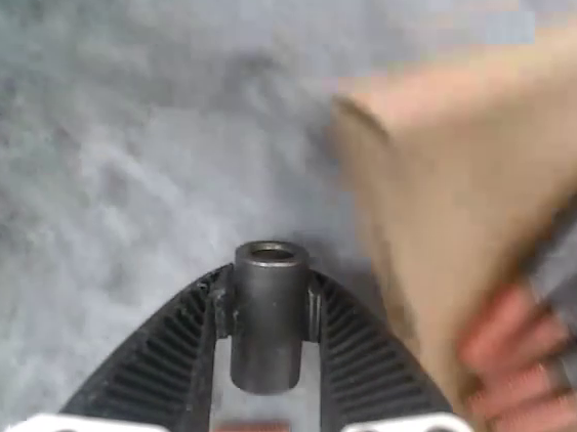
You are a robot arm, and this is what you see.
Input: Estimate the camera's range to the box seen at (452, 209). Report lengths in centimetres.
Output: about 14.2 centimetres
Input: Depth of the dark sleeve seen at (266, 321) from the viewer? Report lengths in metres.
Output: about 0.116 metres
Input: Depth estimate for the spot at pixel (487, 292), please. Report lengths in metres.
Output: about 0.154 metres
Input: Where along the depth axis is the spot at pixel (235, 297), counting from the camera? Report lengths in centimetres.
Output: about 12.0 centimetres
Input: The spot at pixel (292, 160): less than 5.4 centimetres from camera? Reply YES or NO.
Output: NO
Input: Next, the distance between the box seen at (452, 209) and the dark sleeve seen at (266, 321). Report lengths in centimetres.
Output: about 6.8 centimetres
